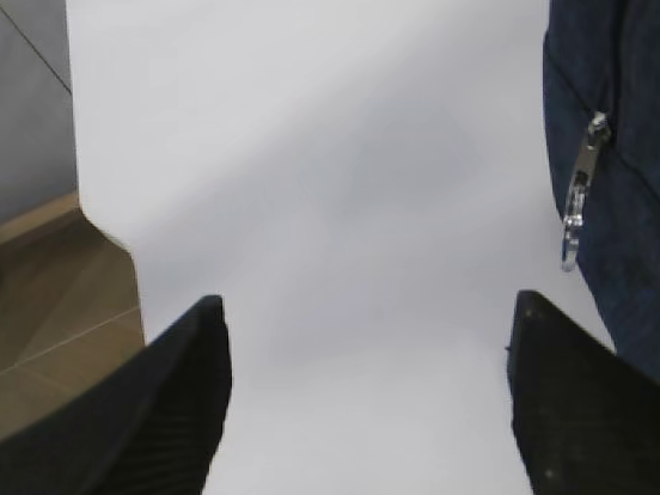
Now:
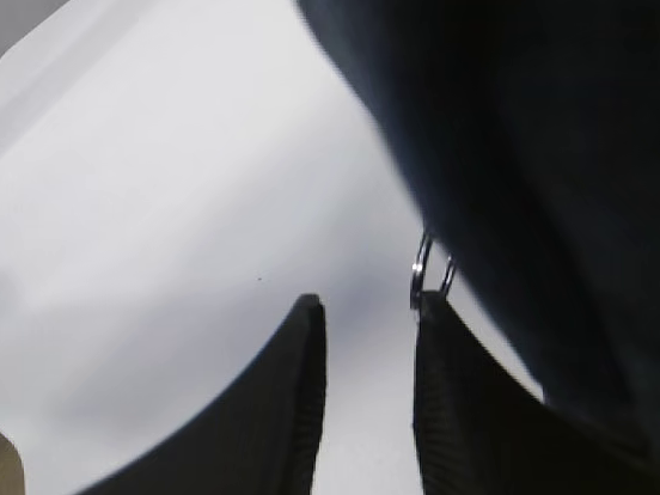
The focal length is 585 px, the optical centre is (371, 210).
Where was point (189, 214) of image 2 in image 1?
[291, 96]
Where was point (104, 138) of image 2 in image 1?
[198, 21]
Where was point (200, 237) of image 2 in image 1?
[302, 115]
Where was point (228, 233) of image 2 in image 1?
[330, 116]
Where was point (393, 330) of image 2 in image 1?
[479, 205]
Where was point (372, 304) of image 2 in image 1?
[461, 184]
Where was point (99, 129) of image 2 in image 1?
[192, 13]
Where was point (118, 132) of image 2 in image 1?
[213, 19]
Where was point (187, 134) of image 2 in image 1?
[286, 33]
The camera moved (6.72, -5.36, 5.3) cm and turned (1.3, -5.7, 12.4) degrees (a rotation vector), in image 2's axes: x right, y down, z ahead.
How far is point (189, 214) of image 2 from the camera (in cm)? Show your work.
In image 1: (291, 96)
Lens distortion: small
Corrected for the turn = (291, 96) rotated by (-1.3, 5.7, -12.4) degrees = (329, 124)
Shift in x = 329 - 189 = 140 px
Pixels from centre = 329 - 371 = -42 px
Depth = (focal length * move right - pixels from centre * move ahead) / shift = (585 * 6.72 - (-42) * 5.3) / 140 = (3931.2 - (-222.6)) / 140 = 4153.8 / 140 = 29.7 cm
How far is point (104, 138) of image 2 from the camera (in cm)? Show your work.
In image 1: (198, 21)
Lens distortion: small
Corrected for the turn = (198, 21) rotated by (-1.3, 5.7, -12.4) degrees = (227, 74)
Shift in x = 227 - 104 = 123 px
Pixels from centre = 227 - 371 = -144 px
Depth = (focal length * move right - pixels from centre * move ahead) / shift = (585 * 6.72 - (-144) * 5.3) / 123 = (3931.2 - (-763.2)) / 123 = 4694.4 / 123 = 38.2 cm
